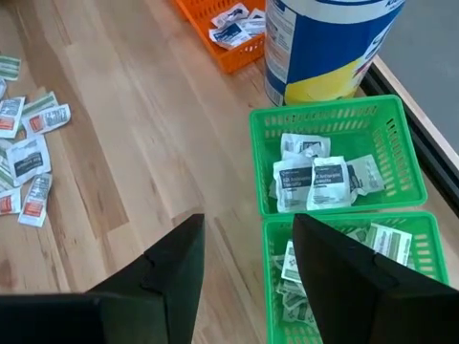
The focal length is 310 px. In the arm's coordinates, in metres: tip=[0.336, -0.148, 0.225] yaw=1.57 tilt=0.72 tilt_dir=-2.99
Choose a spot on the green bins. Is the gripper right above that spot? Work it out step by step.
Green bins: pixel (339, 172)
Spot straight below the gripper: (261, 259)
Gap right in the image ≈ 0.085 m
Gap up in the image ≈ 0.091 m
Image right, in the arm's axes = (cos(yaw), sin(yaw)) = (cos(1.57), sin(1.57)) = (0.001, 1.000)
Image up, in the arm's axes = (-sin(yaw), cos(yaw)) = (-1.000, 0.001)
Move = gap right × image right + gap up × image up = 0.085 × (0.001, 1.000) + 0.091 × (-1.000, 0.001) = (-0.091, 0.085) m
Goal = tip + move = (0.336, -0.148) + (-0.091, 0.085) = (0.245, -0.063) m
Length of the move = √((-0.091)² + 0.085²) = 0.125 m
Lined up (within 0.02 m)? 0.125 ≥ 0.02, so no
